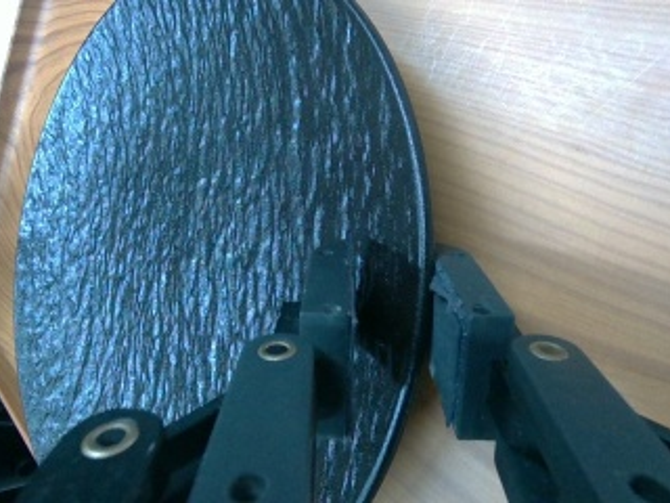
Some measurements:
Prompt: The wooden tray at [618, 158] or the spot at pixel [241, 166]: which one is farther away from the camera?
Response: spot at pixel [241, 166]

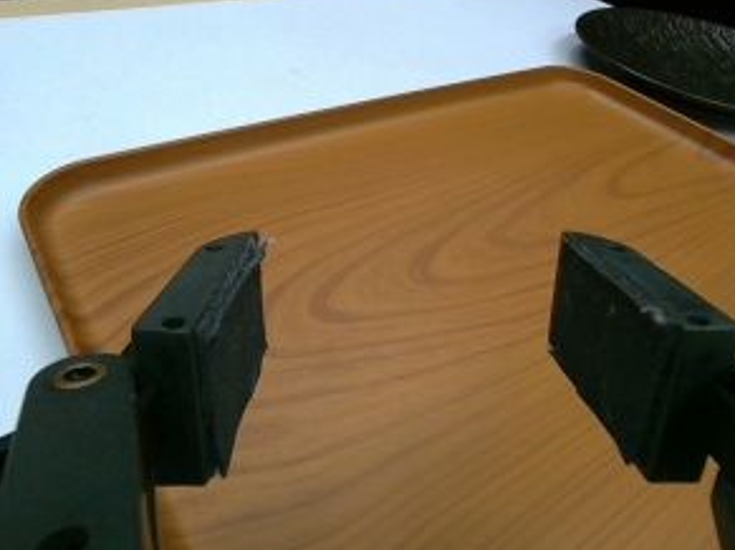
Prompt: The tray at [445, 283] or the spot at pixel [99, 427]: which one is farther away from the camera?
Response: tray at [445, 283]

